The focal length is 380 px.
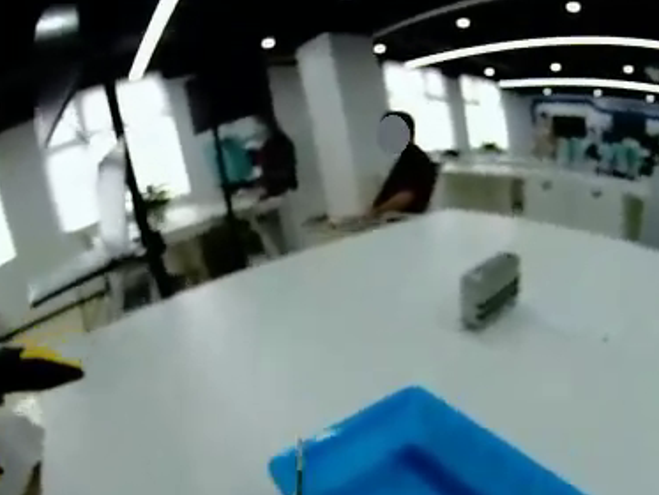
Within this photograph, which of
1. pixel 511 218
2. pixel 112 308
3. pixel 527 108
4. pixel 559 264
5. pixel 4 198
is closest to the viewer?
pixel 559 264

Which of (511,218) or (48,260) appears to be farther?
(48,260)

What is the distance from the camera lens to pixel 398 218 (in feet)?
6.770

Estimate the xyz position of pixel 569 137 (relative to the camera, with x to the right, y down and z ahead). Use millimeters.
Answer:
(3258, -1725, 4212)

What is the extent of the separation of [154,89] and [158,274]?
3.681 m

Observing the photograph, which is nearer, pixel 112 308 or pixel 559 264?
pixel 559 264

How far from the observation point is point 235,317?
56.7cm

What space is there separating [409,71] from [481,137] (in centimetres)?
180.6

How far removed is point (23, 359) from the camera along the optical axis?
0.568ft

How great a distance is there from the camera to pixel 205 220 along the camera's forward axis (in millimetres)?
2061

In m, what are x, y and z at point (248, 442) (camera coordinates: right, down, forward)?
(-0.070, 0.168, 0.285)

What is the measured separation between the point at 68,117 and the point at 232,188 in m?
2.779

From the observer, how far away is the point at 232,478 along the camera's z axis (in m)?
0.245

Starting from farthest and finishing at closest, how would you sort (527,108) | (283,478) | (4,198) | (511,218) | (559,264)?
(527,108), (4,198), (511,218), (559,264), (283,478)

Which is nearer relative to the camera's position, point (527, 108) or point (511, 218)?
point (511, 218)

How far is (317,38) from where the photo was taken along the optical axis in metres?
3.581

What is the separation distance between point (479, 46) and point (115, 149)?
5.060 meters

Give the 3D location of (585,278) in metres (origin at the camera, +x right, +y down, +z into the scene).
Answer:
(0.448, 0.023, 0.542)

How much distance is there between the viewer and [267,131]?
247.4 centimetres

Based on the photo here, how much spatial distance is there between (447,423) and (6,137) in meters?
4.496

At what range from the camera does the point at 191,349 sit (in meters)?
0.481

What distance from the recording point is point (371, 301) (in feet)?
1.820

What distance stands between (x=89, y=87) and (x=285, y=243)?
2.935 metres
